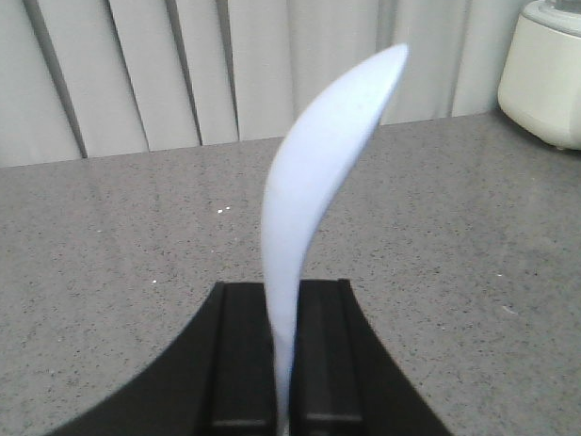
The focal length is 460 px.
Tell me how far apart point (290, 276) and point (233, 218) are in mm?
501

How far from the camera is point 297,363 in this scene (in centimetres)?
8.5

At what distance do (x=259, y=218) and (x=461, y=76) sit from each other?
0.42 metres

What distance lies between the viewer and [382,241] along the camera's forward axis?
0.54 m

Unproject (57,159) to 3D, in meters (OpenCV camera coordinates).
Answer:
(-0.359, -0.090, 0.715)

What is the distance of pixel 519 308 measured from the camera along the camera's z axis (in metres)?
0.46

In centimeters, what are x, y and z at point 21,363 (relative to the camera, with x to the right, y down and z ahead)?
(-24.4, 13.1, 42.8)

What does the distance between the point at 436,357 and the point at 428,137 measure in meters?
0.41

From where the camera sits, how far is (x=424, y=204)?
59.3 centimetres

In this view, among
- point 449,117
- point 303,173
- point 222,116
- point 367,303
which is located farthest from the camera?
point 449,117

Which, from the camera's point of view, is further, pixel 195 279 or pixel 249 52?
pixel 249 52

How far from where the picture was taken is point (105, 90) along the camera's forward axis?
0.66 meters

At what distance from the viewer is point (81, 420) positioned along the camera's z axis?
0.06 metres

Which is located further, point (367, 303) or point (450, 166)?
point (450, 166)

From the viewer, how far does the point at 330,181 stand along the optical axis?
8.7cm

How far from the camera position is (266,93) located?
2.309ft

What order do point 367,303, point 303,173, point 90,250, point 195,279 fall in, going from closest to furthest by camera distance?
point 303,173
point 367,303
point 195,279
point 90,250

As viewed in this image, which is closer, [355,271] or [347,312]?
[347,312]

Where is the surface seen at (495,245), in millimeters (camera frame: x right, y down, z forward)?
(228, 30, 530)

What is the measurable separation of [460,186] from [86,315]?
476 millimetres

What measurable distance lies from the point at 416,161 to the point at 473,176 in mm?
79

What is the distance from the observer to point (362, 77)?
9.3 cm

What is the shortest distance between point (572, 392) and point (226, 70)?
0.56 m
